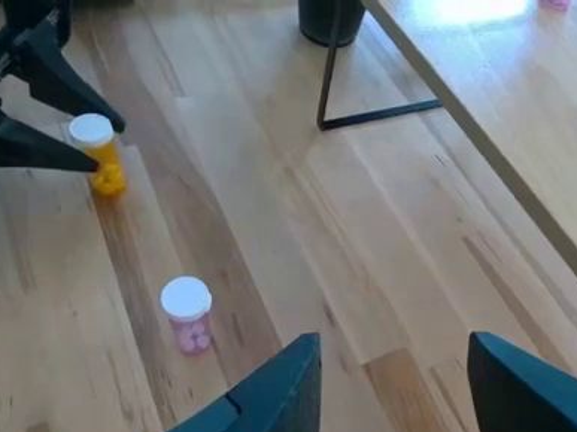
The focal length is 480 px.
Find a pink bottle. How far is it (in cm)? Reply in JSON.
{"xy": [187, 297], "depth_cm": 27.5}
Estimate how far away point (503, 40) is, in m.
0.32
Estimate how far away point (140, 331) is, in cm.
32.2
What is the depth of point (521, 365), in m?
0.09
